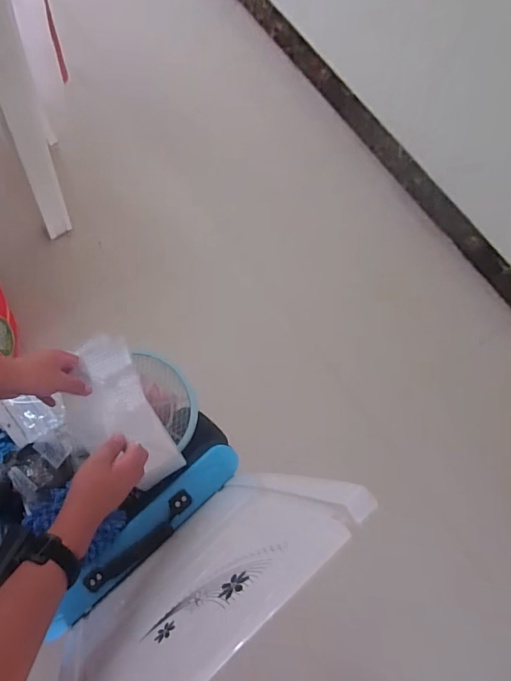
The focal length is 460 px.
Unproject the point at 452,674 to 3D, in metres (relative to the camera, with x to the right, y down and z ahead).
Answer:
(0.539, 0.951, 1.282)

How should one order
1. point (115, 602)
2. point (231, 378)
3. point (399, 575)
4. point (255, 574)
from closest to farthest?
point (255, 574)
point (115, 602)
point (399, 575)
point (231, 378)

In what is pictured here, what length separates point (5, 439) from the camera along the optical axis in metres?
0.80

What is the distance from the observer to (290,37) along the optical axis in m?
1.96

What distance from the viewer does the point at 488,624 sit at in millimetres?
1375

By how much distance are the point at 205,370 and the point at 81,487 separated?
1.30 m

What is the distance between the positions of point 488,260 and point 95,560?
1.51 metres

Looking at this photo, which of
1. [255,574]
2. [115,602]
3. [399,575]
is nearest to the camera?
[255,574]

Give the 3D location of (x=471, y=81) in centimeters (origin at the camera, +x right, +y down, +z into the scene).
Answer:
(56.2, -69.5, 166.0)

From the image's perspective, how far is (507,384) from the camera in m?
1.68

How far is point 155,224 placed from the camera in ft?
5.39

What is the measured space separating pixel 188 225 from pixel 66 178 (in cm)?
45.5

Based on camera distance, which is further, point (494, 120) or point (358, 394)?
point (358, 394)

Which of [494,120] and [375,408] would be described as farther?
[375,408]

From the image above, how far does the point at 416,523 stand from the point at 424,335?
25.59 inches

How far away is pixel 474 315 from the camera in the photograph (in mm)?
1739

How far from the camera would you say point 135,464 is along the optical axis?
1.727ft

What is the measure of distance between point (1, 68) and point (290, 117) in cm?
121.1

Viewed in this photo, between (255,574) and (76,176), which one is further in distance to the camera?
(76,176)

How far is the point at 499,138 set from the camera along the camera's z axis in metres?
1.62

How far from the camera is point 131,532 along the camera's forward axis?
2.247 ft

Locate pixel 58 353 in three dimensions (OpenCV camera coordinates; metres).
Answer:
(-0.269, 0.019, 0.578)

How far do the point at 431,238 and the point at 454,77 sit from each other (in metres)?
0.44
